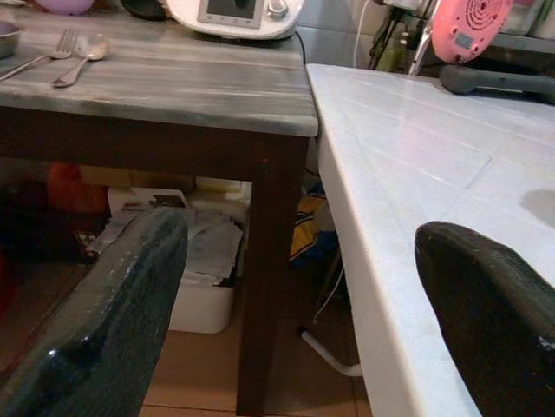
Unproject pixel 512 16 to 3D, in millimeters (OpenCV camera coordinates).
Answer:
(422, -350, 637)

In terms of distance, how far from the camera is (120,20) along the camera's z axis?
2.602 ft

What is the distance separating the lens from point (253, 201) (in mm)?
461

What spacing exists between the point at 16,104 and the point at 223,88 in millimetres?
223

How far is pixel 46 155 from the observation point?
42.3cm

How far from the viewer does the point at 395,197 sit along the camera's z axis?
261 mm

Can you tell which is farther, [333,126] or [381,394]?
[333,126]

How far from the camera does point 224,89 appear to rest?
0.44 metres

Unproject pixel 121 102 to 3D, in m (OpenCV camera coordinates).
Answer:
(-0.166, -0.110, 0.365)

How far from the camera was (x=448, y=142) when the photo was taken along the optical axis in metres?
0.38

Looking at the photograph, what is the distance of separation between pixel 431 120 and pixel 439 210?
23.2 centimetres

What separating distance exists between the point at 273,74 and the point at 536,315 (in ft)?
1.72

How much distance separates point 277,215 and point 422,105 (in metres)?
0.26

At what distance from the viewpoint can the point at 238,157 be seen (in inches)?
16.26

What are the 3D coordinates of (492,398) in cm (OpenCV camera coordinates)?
(4.3, 3.8, 7.0)

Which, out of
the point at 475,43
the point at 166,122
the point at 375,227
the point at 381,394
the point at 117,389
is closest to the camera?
the point at 117,389

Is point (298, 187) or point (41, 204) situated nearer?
point (298, 187)

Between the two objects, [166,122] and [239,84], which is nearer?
[166,122]

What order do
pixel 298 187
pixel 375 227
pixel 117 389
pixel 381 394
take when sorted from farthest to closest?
pixel 298 187, pixel 375 227, pixel 381 394, pixel 117 389

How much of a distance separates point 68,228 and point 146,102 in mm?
878

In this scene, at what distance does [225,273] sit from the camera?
0.82 metres

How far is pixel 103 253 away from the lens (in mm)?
75

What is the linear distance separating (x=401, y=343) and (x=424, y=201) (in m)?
0.14
